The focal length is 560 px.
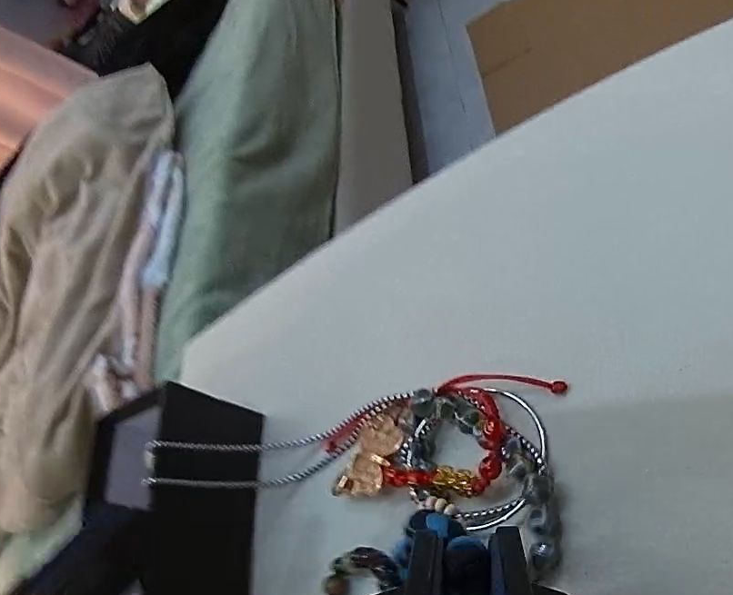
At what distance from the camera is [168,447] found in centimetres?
23.8

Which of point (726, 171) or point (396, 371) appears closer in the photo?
point (726, 171)

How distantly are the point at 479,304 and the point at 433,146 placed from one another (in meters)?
0.91

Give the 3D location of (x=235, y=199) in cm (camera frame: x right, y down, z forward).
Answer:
(-13.0, -10.0, 54.3)

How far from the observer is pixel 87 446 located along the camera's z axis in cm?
43.6

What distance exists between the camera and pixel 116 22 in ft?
5.10

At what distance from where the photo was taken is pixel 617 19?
0.86 metres

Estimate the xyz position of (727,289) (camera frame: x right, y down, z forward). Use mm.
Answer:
(106, -7, 142)

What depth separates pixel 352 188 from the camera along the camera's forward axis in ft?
2.33

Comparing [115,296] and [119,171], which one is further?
[119,171]

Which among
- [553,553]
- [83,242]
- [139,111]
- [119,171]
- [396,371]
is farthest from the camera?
[139,111]

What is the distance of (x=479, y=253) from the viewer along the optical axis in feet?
0.73

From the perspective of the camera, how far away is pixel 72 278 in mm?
541

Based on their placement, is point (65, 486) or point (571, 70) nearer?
point (65, 486)

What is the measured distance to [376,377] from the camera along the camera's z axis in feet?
0.78

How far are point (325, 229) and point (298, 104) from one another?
21.3cm

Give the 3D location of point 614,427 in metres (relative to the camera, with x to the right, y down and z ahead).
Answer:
(0.074, 0.037, 0.152)

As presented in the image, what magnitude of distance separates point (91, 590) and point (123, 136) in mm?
642

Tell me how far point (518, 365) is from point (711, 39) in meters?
0.16

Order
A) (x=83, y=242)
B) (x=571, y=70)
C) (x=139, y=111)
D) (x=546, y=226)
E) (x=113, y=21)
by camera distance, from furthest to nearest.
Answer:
(x=113, y=21), (x=571, y=70), (x=139, y=111), (x=83, y=242), (x=546, y=226)

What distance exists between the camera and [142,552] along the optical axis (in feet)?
0.48

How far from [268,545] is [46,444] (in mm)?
300

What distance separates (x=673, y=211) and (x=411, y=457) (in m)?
0.13
